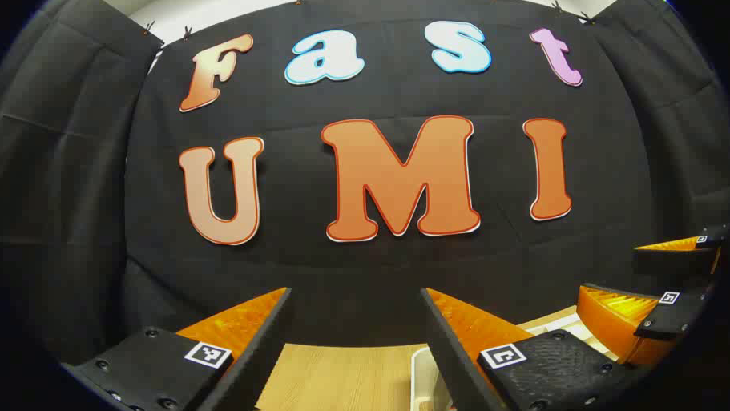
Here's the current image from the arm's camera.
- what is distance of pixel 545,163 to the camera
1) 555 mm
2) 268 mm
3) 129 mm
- 1)
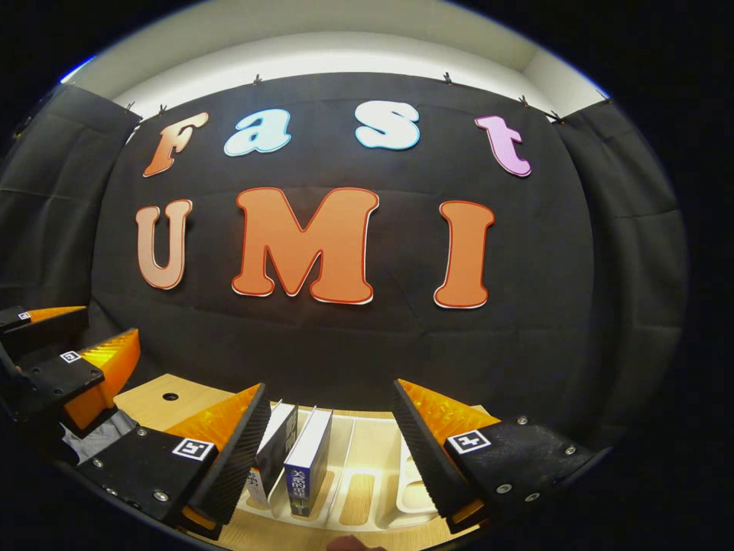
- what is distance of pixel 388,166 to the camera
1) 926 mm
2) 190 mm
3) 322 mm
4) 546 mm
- 4)
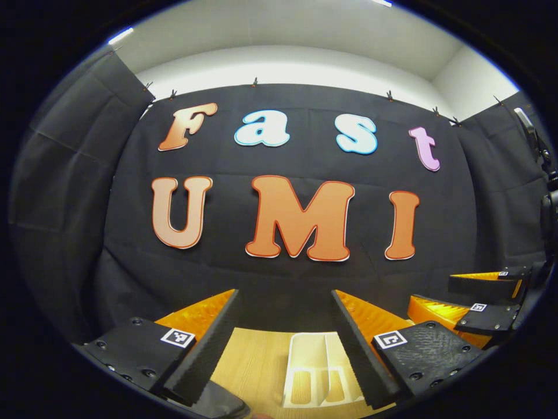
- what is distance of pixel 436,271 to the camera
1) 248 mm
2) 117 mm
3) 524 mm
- 3)
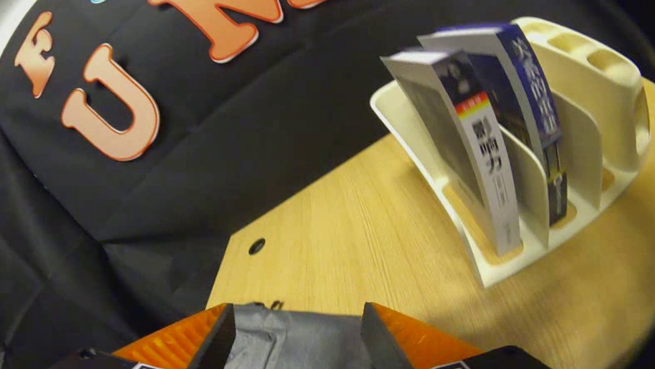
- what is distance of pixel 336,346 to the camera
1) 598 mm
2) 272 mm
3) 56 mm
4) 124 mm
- 2)
